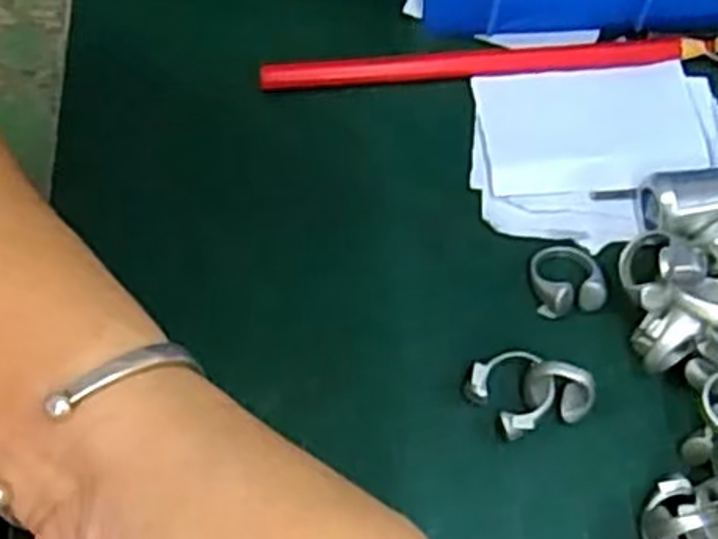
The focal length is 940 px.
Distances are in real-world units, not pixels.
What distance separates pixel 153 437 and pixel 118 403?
0.039 feet

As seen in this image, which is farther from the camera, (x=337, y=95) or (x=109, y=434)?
(x=337, y=95)

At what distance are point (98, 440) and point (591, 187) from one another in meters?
0.20

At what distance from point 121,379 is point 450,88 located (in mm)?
190

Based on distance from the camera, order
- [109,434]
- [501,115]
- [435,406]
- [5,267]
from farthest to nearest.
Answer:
[501,115]
[435,406]
[5,267]
[109,434]

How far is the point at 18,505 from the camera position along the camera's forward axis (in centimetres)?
21.3

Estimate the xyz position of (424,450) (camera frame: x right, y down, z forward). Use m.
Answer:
(0.021, 0.056, 0.293)

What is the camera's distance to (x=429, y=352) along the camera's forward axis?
0.31m

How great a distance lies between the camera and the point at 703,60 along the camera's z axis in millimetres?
349

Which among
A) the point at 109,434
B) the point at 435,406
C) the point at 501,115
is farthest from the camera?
the point at 501,115

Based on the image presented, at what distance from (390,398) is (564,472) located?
0.192 ft

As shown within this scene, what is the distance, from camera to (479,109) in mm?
342

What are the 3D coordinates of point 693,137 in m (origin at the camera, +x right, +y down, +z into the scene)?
(0.119, -0.047, 0.336)

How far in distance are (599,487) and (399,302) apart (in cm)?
8.7

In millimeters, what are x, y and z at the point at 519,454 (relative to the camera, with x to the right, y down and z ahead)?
(50, 58, 291)

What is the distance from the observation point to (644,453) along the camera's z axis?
0.948 ft

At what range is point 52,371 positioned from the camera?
0.21 meters

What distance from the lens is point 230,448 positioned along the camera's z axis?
0.654ft

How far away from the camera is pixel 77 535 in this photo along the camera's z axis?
197 mm

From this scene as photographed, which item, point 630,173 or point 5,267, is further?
point 630,173

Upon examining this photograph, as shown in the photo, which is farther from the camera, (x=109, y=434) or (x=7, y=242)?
(x=7, y=242)

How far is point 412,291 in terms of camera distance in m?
0.32

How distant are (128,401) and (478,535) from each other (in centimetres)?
12.5
